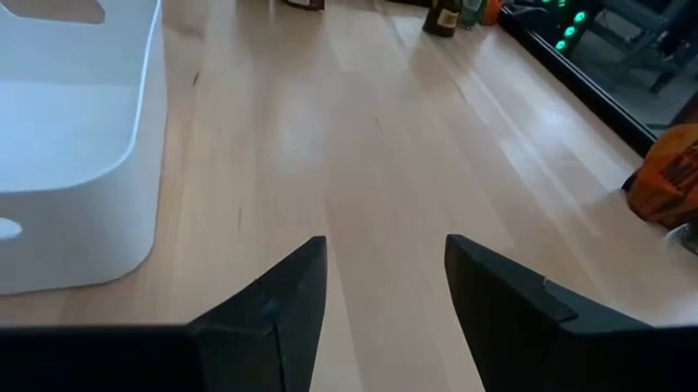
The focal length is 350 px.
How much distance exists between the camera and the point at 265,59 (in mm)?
372

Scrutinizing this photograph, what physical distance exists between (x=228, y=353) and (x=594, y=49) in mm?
3817

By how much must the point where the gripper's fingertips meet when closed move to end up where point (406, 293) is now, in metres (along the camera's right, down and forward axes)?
(0.026, 0.042, 0.109)

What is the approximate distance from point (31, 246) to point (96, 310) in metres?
0.047

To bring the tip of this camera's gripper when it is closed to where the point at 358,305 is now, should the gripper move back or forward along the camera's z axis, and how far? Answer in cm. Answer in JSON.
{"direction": "forward", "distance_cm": 9.7}

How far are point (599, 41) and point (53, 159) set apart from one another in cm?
378.5

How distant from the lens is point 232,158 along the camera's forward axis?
0.866 ft

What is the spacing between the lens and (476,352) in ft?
0.284

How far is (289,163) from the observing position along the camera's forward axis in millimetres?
273

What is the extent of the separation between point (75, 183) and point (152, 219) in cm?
7.1

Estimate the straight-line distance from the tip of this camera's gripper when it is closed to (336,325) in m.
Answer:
0.102

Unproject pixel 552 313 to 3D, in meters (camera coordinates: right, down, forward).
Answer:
(0.036, 0.021, 0.061)

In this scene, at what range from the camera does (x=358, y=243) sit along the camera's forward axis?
0.236 meters

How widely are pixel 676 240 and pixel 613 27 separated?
331.1cm

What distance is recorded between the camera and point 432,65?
44.9 centimetres

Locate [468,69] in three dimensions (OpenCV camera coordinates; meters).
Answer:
(0.161, -0.166, 0.467)

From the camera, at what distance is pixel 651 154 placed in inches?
12.65

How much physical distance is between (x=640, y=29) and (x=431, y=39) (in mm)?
2992

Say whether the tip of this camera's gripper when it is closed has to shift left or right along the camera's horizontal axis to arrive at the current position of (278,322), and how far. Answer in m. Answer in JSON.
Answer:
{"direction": "left", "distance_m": 0.022}

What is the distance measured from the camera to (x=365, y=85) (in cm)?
37.9

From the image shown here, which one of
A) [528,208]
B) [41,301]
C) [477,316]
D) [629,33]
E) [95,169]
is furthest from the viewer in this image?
[629,33]

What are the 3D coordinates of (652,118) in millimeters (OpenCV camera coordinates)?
(2116, -531, 2428)

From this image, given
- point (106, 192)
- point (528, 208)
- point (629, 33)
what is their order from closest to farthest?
point (106, 192) < point (528, 208) < point (629, 33)

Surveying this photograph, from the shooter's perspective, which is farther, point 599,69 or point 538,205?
point 599,69

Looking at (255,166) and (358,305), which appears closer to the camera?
(358,305)

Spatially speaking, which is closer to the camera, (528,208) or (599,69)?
(528,208)

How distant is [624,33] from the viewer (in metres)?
2.700
